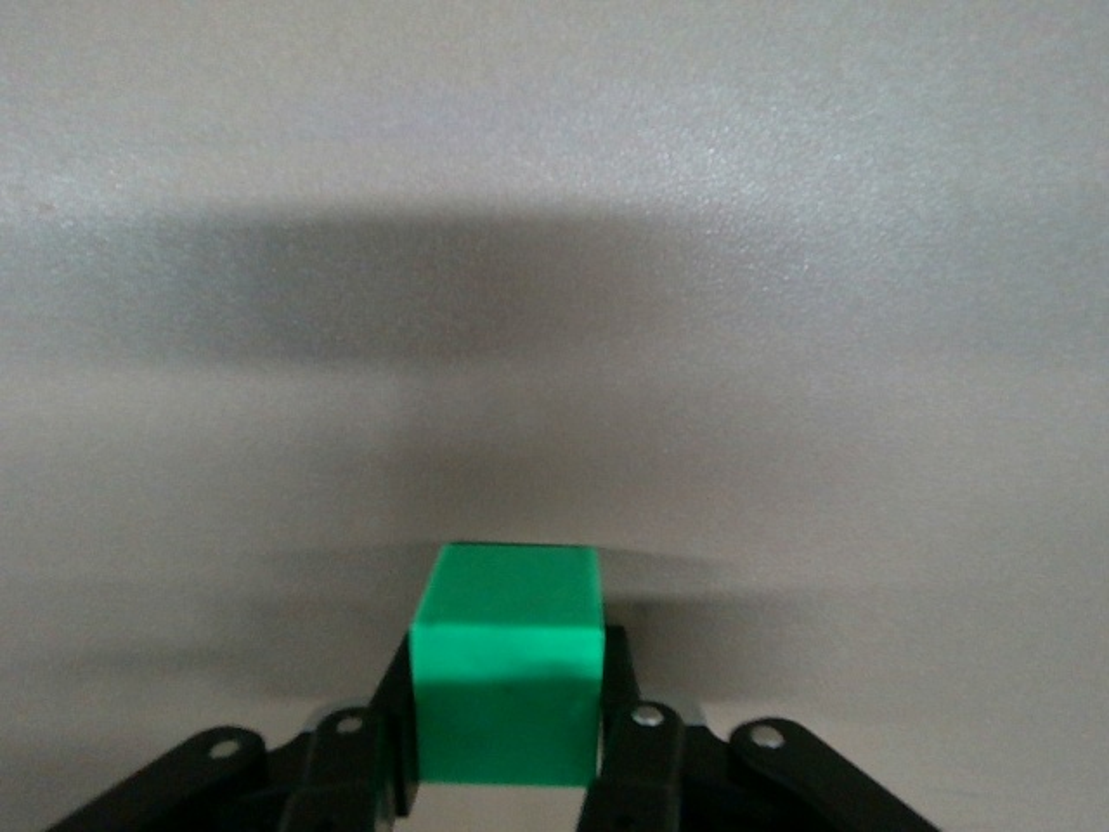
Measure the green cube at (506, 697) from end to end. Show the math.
Physical size ≈ 4.7 cm
Edge pixels: (506, 545), (506, 782)
Size in pixels = 782 − 545 = 237 px
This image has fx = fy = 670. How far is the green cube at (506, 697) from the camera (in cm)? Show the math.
Depth = focal length × physical size / size in pixels = 670 × 4.7 / 237 = 13.3 cm
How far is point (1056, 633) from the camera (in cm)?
15.3
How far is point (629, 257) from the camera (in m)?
0.13
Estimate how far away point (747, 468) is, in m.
0.14
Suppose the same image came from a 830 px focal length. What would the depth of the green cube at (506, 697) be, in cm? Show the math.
Depth = focal length × physical size / size in pixels = 830 × 4.7 / 237 = 16.5 cm
